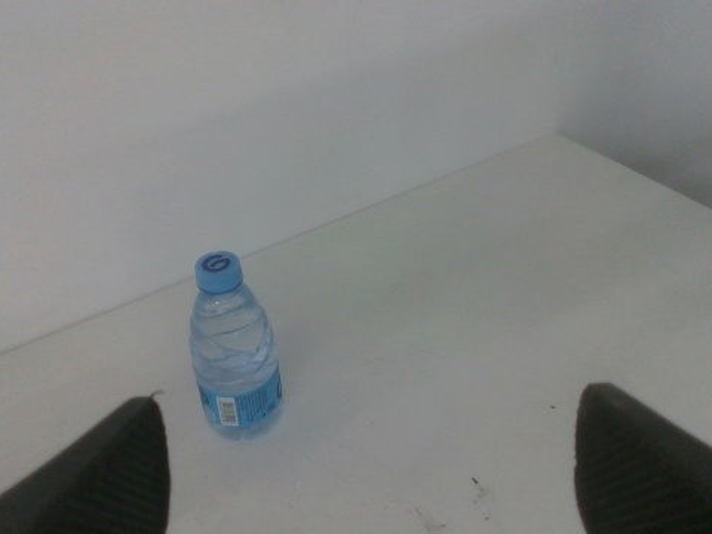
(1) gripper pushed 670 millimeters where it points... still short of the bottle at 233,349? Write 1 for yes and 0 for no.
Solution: 0
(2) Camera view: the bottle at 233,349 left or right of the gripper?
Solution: left
